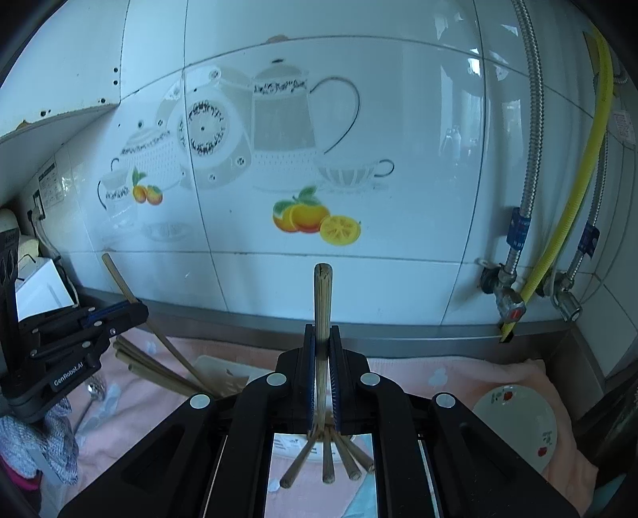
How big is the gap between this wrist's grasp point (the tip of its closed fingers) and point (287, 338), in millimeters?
231

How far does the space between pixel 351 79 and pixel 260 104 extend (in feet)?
0.31

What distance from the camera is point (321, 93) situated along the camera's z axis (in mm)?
193

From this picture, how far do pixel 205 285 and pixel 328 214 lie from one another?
0.22 meters

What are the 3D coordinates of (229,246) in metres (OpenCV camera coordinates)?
(-0.115, -0.032, 0.305)

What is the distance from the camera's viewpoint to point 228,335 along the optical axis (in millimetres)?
366

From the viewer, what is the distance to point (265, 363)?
0.36m

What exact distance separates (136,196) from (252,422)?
1.205 feet

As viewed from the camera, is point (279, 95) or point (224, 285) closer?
point (279, 95)

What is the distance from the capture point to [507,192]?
0.21m

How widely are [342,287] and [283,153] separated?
179mm

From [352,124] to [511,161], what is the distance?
0.18 metres

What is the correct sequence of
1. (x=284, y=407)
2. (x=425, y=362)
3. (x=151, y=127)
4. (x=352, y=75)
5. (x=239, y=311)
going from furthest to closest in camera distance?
(x=239, y=311) > (x=425, y=362) > (x=151, y=127) > (x=352, y=75) > (x=284, y=407)

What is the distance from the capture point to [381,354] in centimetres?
33.6

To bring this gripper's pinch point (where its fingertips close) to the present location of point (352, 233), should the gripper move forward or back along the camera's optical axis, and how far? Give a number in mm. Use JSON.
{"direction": "forward", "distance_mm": 143}

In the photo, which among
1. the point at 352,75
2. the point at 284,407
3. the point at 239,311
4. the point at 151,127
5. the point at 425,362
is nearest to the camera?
the point at 284,407

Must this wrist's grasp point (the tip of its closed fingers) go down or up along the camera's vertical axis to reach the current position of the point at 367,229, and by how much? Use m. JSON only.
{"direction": "up", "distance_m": 0.082}

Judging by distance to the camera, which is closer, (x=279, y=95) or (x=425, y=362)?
(x=279, y=95)

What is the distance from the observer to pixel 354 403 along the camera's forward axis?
0.07 meters

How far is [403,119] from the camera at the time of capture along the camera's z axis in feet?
0.64

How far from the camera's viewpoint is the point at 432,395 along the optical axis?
338 millimetres

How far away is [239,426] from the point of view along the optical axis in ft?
0.18

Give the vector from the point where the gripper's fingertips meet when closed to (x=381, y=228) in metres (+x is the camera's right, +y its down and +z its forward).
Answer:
(0.069, -0.083, 0.135)

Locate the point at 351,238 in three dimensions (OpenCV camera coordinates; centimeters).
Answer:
(3.7, -3.7, 27.6)

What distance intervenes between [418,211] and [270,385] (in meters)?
0.24

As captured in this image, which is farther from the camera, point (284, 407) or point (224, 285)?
point (224, 285)

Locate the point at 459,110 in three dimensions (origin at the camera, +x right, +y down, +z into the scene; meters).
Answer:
(0.142, -0.161, 0.177)
